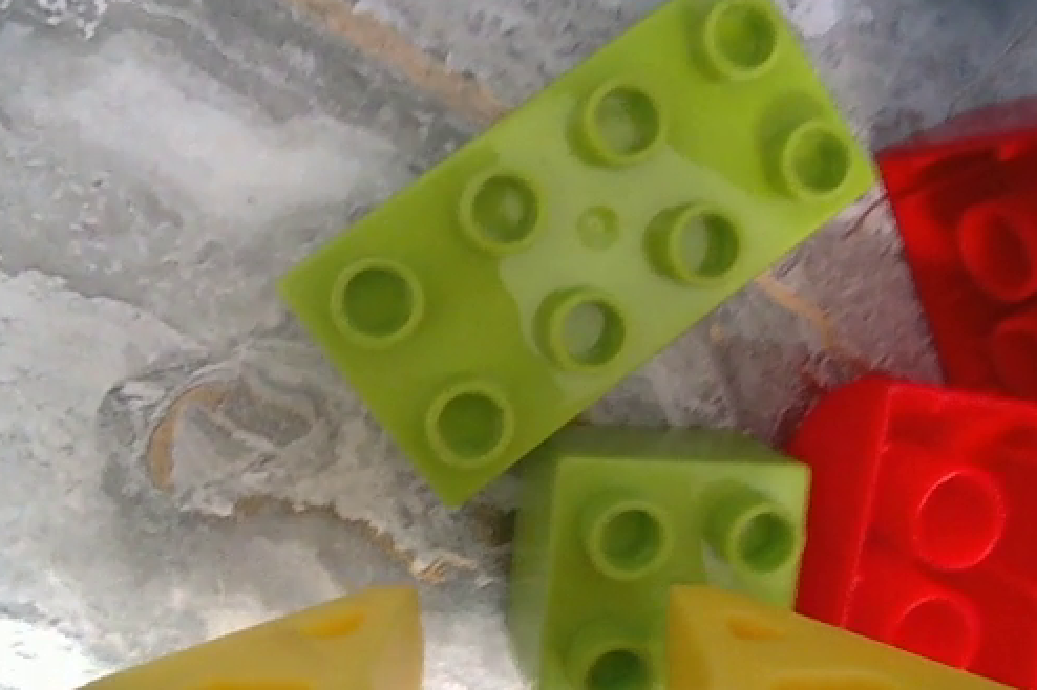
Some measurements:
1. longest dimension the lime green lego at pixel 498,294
Measured along its longest side, the lime green lego at pixel 498,294 is about 0.062m.
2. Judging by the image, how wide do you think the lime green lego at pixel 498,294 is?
The lime green lego at pixel 498,294 has a width of 0.031m.
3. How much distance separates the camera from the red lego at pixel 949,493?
The camera is separated from the red lego at pixel 949,493 by 0.102m.
